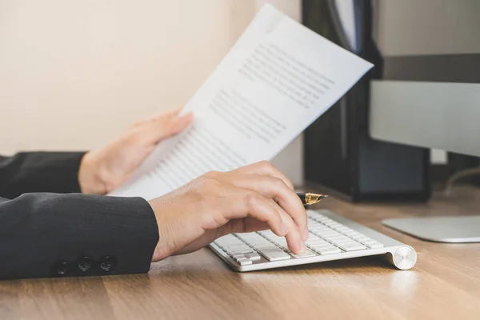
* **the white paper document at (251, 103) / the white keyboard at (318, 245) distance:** 23 cm
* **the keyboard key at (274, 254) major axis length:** 2 cm
